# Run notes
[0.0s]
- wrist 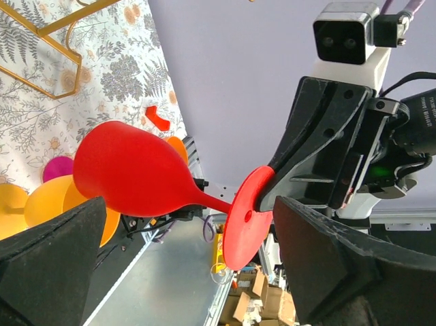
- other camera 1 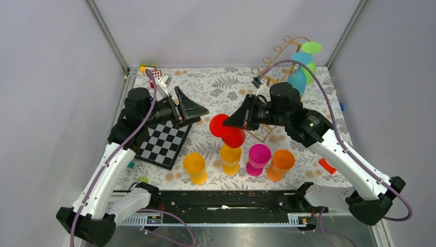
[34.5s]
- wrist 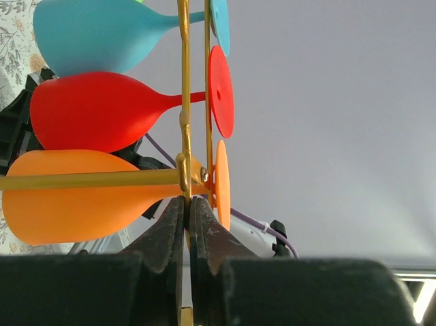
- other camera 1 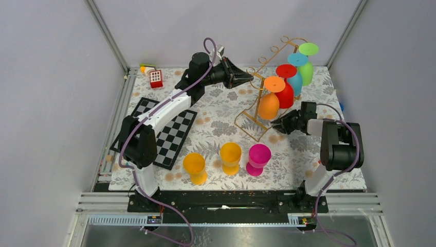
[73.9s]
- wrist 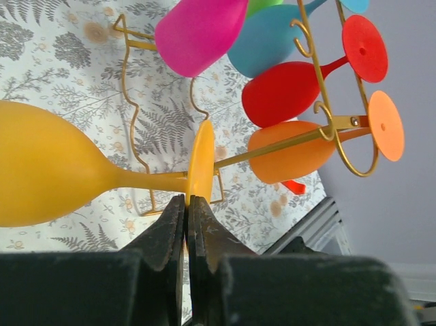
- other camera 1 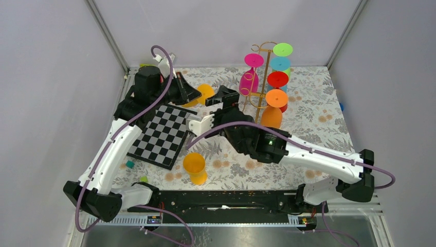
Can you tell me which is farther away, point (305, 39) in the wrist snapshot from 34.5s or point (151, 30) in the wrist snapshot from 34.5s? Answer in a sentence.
Depth comparison of point (305, 39) in the wrist snapshot from 34.5s and point (151, 30) in the wrist snapshot from 34.5s: the farther is point (305, 39) in the wrist snapshot from 34.5s.
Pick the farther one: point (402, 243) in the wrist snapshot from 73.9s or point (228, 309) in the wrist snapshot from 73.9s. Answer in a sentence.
Between point (402, 243) in the wrist snapshot from 73.9s and point (228, 309) in the wrist snapshot from 73.9s, the greater distance from the camera belongs to point (402, 243) in the wrist snapshot from 73.9s.
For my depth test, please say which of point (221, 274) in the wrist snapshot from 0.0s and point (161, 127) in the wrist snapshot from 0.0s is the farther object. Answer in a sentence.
Ranking point (221, 274) in the wrist snapshot from 0.0s and point (161, 127) in the wrist snapshot from 0.0s by depth, the farther comes out as point (221, 274) in the wrist snapshot from 0.0s.
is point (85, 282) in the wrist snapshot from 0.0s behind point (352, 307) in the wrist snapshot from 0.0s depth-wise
yes
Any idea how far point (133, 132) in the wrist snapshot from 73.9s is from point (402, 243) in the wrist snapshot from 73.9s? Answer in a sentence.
Measured in 3D, the distance from point (133, 132) in the wrist snapshot from 73.9s to point (402, 243) in the wrist snapshot from 73.9s is 750 millimeters.
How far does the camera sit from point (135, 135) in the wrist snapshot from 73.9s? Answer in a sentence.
Looking through the camera, point (135, 135) in the wrist snapshot from 73.9s is about 504 millimeters away.
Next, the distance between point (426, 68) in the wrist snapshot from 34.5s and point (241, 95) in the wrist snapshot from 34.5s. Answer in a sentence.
From point (426, 68) in the wrist snapshot from 34.5s to point (241, 95) in the wrist snapshot from 34.5s it is 363 millimeters.
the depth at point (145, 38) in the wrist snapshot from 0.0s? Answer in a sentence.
The depth of point (145, 38) in the wrist snapshot from 0.0s is 734 millimeters.
